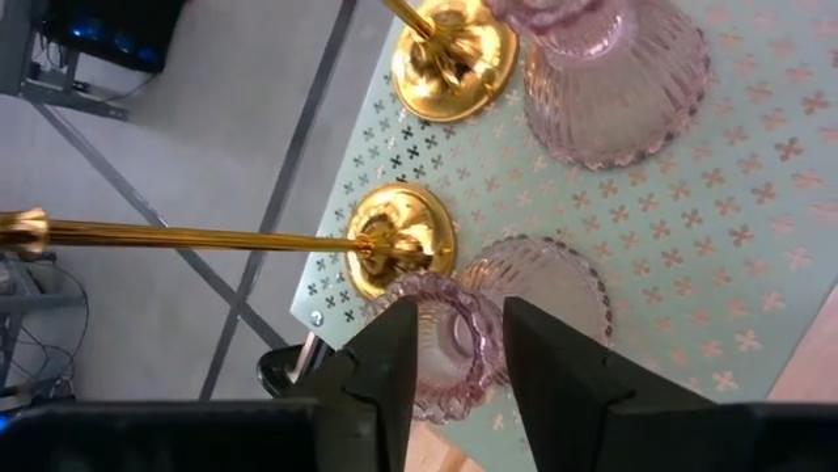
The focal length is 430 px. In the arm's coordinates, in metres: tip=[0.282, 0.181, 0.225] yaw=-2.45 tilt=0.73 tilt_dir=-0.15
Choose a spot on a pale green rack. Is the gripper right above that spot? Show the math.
Pale green rack: at (733, 236)
Where the gripper would land: (552, 314)
Error right in the picture ≈ 0.069 m
Error up in the picture ≈ 0.026 m
Picture right, in the arm's axes = (cos(yaw), sin(yaw)) = (cos(-2.45), sin(-2.45)) = (-0.770, -0.638)
Picture up, in the arm's axes = (-sin(yaw), cos(yaw)) = (0.638, -0.770)
Move = error right × picture right + error up × picture up = 0.069 × (-0.770, -0.638) + 0.026 × (0.638, -0.770) = (-0.037, -0.064) m
New position = tip + move = (0.282, 0.181) + (-0.037, -0.064) = (0.245, 0.117) m
Length of the move = √((-0.037)² + (-0.064)²) = 0.074 m
Lined up (within 0.02 m)? 0.074 ≥ 0.02, so no
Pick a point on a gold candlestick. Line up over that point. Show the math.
Gold candlestick: at (394, 239)
Where the gripper would land: (552, 314)
Error right in the picture ≈ -0.074 m
Error up in the picture ≈ 0.038 m
Picture right, in the arm's axes = (cos(yaw), sin(yaw)) = (cos(-2.45), sin(-2.45)) = (-0.770, -0.638)
Picture up, in the arm's axes = (-sin(yaw), cos(yaw)) = (0.638, -0.770)
Move = error right × picture right + error up × picture up = -0.074 × (-0.770, -0.638) + 0.038 × (0.638, -0.770) = (0.081, 0.018) m
New position = tip + move = (0.282, 0.181) + (0.081, 0.018) = (0.363, 0.199) m
Length of the move = √(0.081² + 0.018²) = 0.083 m
Lined up before moving (within 0.02 m)? 0.083 ≥ 0.02, so no
